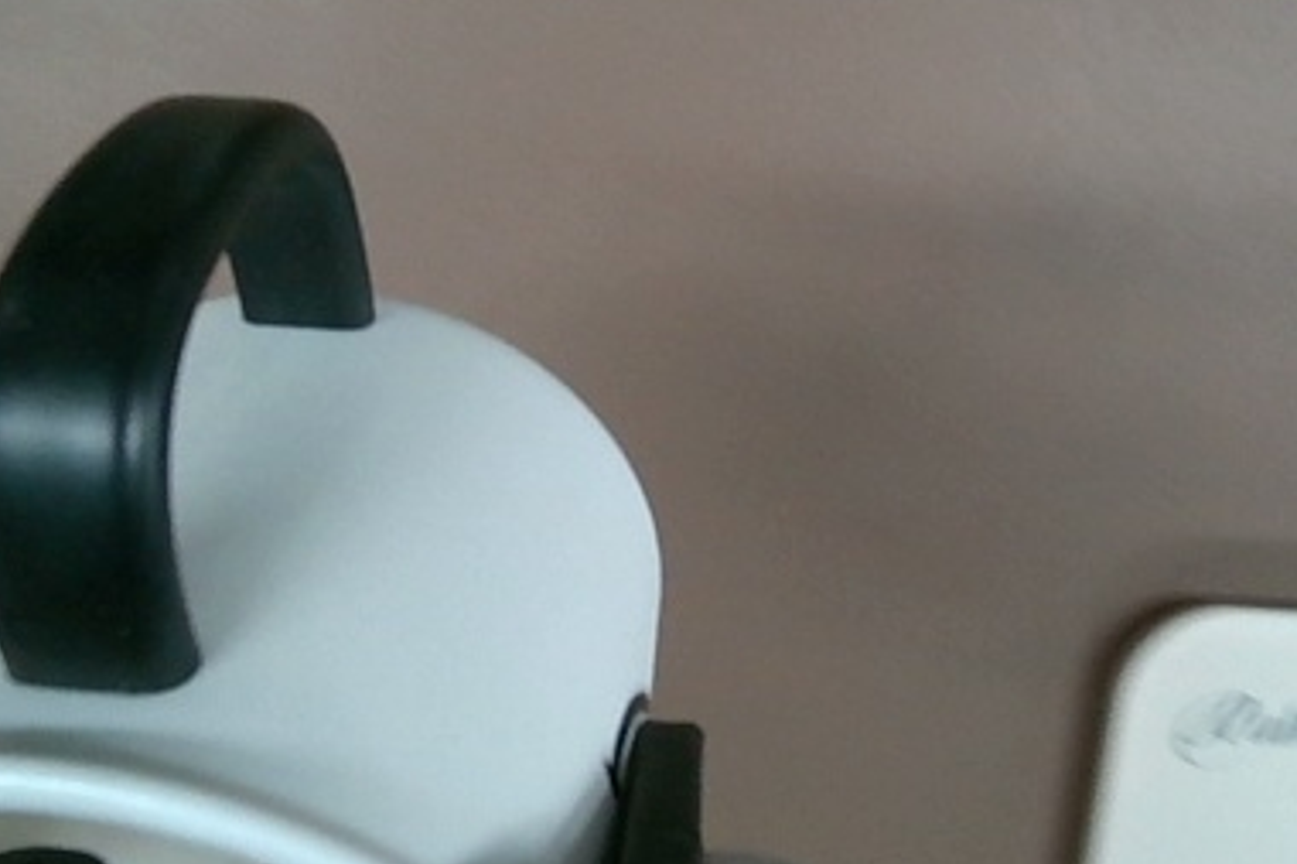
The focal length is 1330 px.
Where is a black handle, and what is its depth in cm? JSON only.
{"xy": [192, 179], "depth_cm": 11.4}
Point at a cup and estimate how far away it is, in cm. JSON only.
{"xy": [291, 595], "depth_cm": 12.6}
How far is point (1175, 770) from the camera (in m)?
0.458
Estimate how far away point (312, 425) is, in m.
0.146
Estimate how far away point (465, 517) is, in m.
0.145
